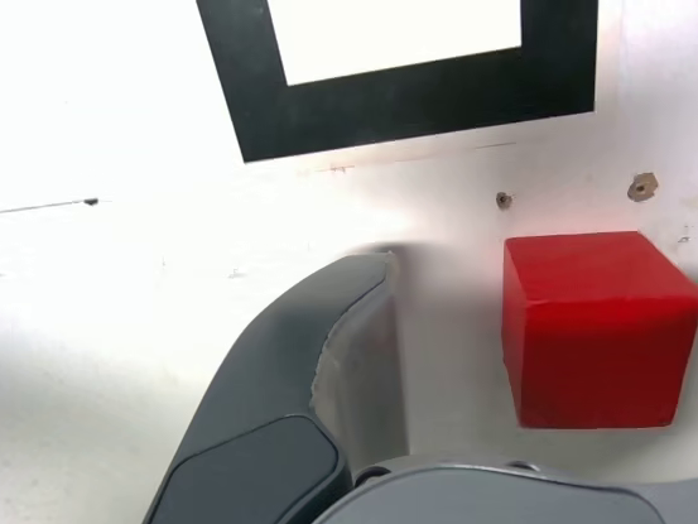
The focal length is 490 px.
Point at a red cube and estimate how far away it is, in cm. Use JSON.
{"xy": [601, 315], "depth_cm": 11.3}
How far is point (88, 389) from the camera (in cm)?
19.2
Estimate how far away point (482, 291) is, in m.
0.157
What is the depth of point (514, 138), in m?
0.133
